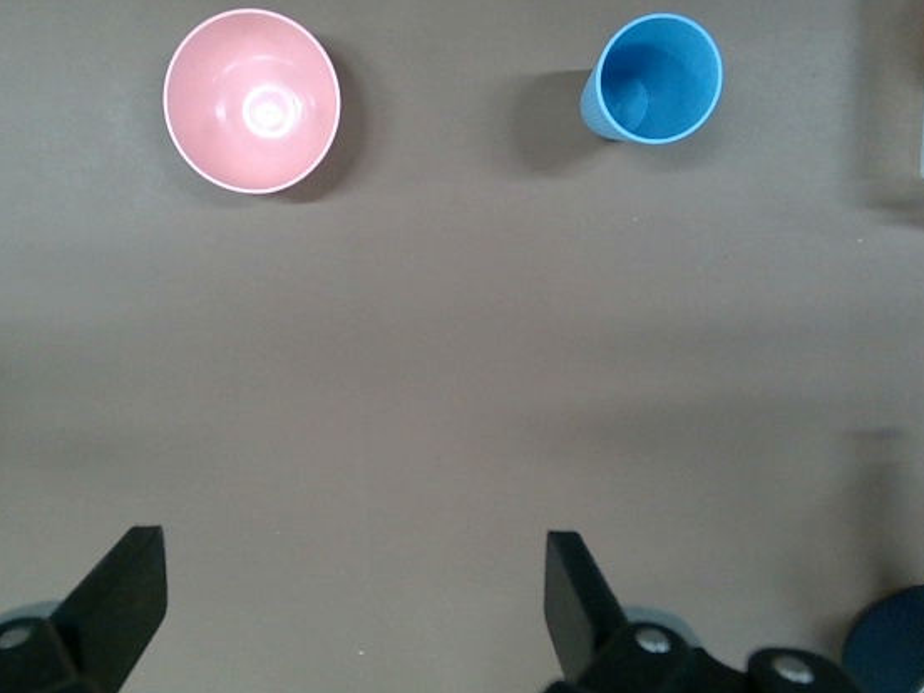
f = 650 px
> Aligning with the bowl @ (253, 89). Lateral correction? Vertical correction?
left 10.8 cm, up 19.5 cm
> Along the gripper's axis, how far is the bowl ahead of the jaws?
38.9 cm
